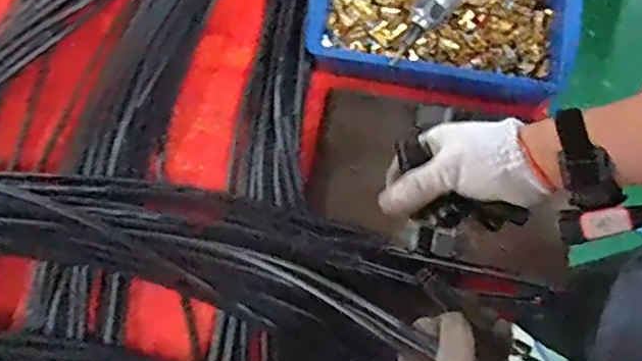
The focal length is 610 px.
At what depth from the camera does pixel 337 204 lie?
691 millimetres

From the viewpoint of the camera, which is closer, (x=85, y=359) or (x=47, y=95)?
(x=85, y=359)

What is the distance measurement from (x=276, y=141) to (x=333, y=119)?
0.071 meters

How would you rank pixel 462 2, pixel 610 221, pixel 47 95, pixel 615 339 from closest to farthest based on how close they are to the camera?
pixel 610 221, pixel 615 339, pixel 462 2, pixel 47 95

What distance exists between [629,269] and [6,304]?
2.205 feet

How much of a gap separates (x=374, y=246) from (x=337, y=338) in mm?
100

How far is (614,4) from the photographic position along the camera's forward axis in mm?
1611

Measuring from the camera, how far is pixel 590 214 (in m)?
0.473

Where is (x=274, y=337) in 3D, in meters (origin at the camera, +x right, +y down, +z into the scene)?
(-0.046, 0.161, 0.656)

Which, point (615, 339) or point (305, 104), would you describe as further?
point (305, 104)

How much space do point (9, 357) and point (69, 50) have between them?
0.352 metres

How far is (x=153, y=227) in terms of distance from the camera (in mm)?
649

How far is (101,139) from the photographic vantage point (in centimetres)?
72.9

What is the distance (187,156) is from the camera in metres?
0.727

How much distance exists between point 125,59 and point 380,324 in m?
0.462

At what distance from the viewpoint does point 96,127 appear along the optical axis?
0.740 meters

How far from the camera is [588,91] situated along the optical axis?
1.557 m

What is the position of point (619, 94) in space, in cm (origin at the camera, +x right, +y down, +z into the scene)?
(80.5, -23.2, 155.6)

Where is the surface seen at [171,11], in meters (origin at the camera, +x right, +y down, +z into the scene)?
(-0.187, -0.215, 0.781)

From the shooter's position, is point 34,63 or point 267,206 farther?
point 34,63

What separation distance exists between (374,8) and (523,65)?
0.185 meters

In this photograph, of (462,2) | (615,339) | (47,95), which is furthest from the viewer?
(47,95)

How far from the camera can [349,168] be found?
0.705 meters
